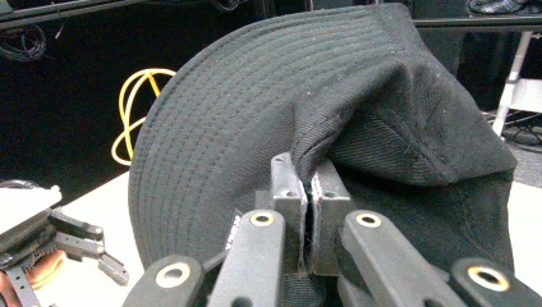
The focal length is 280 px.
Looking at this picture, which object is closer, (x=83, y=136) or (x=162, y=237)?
(x=162, y=237)

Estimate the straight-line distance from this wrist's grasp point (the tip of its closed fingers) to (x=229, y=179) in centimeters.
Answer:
2.6

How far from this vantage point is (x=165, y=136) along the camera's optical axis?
147 millimetres

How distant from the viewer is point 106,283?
1.304ft

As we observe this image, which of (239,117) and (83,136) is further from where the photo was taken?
(83,136)

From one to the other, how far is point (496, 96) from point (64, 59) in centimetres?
208.4

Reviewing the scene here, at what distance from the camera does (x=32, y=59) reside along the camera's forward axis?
0.91 m

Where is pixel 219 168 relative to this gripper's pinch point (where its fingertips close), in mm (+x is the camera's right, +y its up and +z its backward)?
(-31, 0, -8)

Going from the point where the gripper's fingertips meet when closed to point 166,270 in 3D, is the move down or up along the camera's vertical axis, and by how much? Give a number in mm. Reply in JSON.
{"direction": "down", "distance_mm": 17}

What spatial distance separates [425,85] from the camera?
9.9cm

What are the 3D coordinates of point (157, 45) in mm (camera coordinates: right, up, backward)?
(-486, 466, -1194)

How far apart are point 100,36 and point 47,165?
1.727 ft

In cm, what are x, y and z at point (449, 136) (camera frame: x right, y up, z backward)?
(6.8, 0.6, -10.5)

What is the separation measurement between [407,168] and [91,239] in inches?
13.04

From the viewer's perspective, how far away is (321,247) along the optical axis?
0.08 metres

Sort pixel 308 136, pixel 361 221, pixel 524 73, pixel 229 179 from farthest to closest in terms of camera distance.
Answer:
pixel 524 73, pixel 229 179, pixel 308 136, pixel 361 221

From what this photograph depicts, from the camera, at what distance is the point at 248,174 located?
0.11 m

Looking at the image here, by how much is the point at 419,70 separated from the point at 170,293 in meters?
0.10

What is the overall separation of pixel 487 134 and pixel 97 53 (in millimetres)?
1251

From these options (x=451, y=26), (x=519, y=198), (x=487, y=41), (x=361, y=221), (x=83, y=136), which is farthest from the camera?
(x=487, y=41)

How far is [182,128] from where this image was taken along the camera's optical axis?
141mm

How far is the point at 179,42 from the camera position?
1260 millimetres

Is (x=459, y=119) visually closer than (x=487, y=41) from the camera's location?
Yes

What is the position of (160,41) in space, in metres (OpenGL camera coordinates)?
(-0.477, 0.484, -1.197)

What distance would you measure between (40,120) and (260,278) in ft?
4.12

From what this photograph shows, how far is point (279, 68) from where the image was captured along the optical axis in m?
0.13

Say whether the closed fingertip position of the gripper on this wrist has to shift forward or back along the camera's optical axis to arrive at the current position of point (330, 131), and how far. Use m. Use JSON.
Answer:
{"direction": "back", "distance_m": 0.023}
